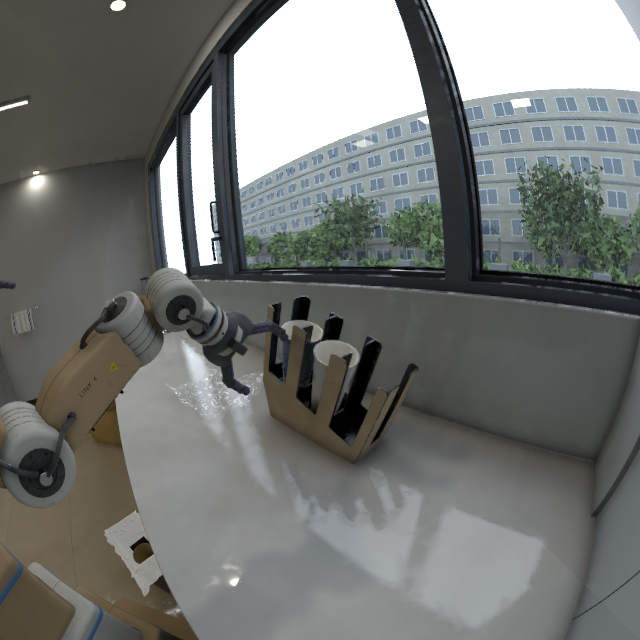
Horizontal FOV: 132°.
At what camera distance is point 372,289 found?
0.67m

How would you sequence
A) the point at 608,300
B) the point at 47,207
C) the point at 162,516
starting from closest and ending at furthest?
the point at 608,300 < the point at 162,516 < the point at 47,207

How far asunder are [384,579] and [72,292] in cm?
371.6

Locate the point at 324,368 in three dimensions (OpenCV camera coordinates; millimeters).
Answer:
(8, 90, 508)

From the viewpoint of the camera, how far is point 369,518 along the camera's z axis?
0.37m

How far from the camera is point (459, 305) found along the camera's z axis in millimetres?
512

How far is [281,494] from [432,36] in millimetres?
1040

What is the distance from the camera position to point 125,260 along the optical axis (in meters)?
2.76

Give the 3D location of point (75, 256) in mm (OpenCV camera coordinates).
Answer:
(-2872, -746, 2299)

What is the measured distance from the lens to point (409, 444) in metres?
0.54

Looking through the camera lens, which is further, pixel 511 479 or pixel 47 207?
pixel 47 207

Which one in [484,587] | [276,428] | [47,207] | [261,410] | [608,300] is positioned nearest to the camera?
[484,587]

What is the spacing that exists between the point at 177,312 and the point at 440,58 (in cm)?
72.9

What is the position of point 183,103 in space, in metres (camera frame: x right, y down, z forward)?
(-1.002, -1.589, 1.420)

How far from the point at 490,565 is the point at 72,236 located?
3.96 m

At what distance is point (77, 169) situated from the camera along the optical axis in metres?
2.06

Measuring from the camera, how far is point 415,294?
58.4 centimetres

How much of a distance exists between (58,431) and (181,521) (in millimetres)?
312

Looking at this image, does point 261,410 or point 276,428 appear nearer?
point 276,428

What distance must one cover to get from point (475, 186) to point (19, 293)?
4.03 meters

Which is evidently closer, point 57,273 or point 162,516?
point 162,516

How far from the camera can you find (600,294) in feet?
1.00

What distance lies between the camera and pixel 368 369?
0.55m
